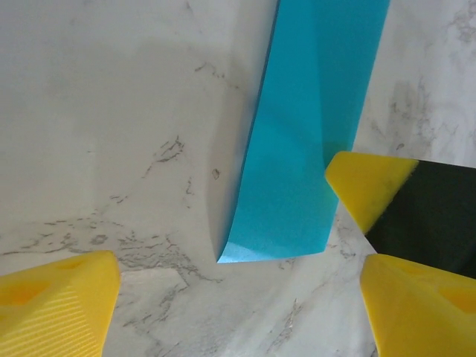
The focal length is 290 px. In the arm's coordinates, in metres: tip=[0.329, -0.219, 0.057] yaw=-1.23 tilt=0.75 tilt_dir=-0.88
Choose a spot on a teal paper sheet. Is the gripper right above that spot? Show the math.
Teal paper sheet: at (324, 42)
Where the gripper would land: (171, 221)
Offset right in the picture: about 0.098 m
Offset up in the picture: about 0.083 m
Picture right, in the arm's axes = (cos(yaw), sin(yaw)) = (cos(-1.23), sin(-1.23)) = (0.334, -0.942)
Picture up, in the arm's axes = (-sin(yaw), cos(yaw)) = (0.942, 0.334)
Move = offset right * picture right + offset up * picture up = 0.098 * (0.334, -0.942) + 0.083 * (0.942, 0.334) = (0.111, -0.065) m
Goal = tip + move = (0.329, -0.219) + (0.111, -0.065) = (0.440, -0.284) m
Distance to move = sqrt(0.111^2 + (-0.065)^2) = 0.129 m
Lined up (within 0.02 m)? 0.129 >= 0.02, so no
